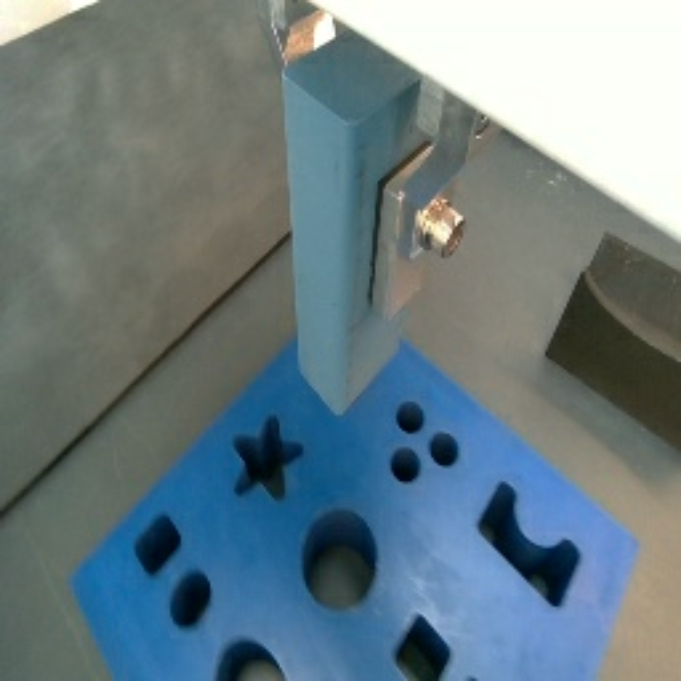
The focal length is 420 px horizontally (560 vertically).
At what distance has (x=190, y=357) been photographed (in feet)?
1.206

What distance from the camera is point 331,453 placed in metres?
0.264

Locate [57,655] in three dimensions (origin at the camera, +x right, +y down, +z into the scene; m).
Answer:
(-0.172, 0.147, 0.258)

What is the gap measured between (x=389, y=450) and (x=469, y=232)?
24.5cm

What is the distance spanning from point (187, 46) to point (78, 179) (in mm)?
136

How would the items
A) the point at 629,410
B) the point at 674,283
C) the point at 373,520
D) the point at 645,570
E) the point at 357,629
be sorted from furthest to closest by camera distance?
1. the point at 674,283
2. the point at 629,410
3. the point at 645,570
4. the point at 373,520
5. the point at 357,629

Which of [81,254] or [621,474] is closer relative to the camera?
[621,474]

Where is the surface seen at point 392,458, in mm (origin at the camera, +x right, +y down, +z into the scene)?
(38, 55, 263)

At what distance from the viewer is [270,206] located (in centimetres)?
42.0

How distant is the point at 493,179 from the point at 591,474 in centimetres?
27.6

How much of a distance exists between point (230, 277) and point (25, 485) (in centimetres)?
20.3

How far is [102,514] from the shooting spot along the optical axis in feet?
0.987

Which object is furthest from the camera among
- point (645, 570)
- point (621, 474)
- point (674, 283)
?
point (674, 283)

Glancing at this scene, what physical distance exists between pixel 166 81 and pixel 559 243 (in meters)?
0.397

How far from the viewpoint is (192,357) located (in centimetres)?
36.7

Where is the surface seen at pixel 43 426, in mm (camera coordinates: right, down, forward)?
(-219, 48, 312)

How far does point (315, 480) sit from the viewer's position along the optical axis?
0.256 metres

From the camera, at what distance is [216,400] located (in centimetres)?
34.5

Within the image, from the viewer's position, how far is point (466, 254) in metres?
0.420

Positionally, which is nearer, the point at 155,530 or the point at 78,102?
the point at 155,530

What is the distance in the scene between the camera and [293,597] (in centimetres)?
22.4

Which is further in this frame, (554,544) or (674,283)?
(674,283)

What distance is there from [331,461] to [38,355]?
0.230 m
